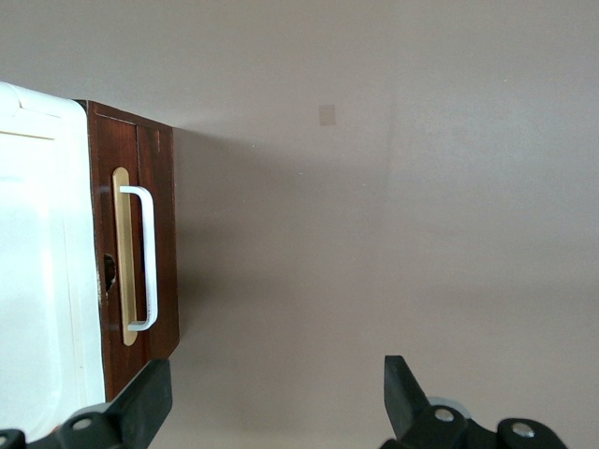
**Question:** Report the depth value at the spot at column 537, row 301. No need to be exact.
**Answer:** about 0.58 meters

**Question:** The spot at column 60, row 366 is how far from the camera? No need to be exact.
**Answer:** about 0.34 meters

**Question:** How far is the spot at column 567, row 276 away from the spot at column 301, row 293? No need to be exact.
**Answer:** about 0.42 meters

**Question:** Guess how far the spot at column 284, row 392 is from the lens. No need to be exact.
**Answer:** about 0.61 meters

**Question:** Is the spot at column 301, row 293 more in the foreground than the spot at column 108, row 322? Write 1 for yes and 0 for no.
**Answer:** 0

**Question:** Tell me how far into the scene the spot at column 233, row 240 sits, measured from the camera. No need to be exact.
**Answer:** about 0.56 meters

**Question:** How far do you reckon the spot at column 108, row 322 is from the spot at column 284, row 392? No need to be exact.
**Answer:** about 0.35 meters

